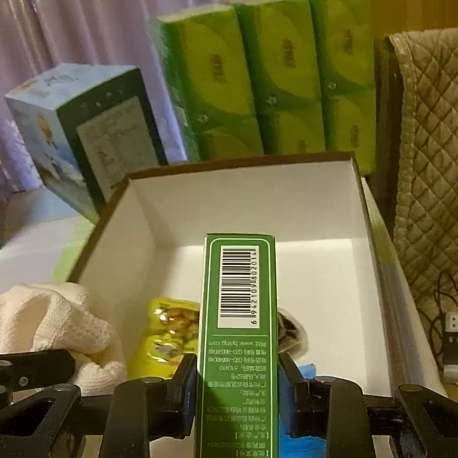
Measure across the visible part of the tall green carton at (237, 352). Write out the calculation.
Actual size ≈ 2.7 cm
Endpoints: (198, 352), (278, 352)
Size in pixels = 278 - 198 = 80 px
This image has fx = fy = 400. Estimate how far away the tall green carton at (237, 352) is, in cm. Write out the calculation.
Depth = focal length × actual size / size in pixels = 400 × 2.7 / 80 = 13.5 cm
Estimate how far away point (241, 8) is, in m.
0.348
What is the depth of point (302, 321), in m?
0.386
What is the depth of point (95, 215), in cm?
52.5
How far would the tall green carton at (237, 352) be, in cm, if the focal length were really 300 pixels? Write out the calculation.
Depth = focal length × actual size / size in pixels = 300 × 2.7 / 80 = 10.1 cm
